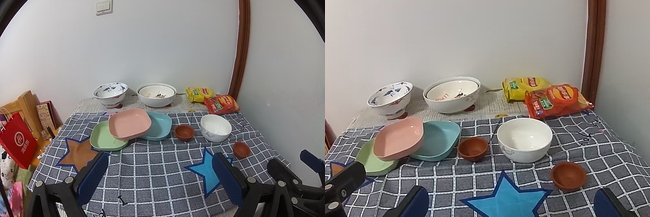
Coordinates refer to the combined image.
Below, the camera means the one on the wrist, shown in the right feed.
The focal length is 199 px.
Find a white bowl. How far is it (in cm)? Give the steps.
Pixel: (525, 140)
Edge pixels: (498, 140), (551, 140)
Apparent size = 551 - 498 = 53 px
Physical size ≈ 11.9 cm
Depth = focal length × physical size / apparent size = 199 × 11.9 / 53 = 44.7 cm
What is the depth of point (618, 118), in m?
0.66
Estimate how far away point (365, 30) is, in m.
0.53
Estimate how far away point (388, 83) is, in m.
0.67
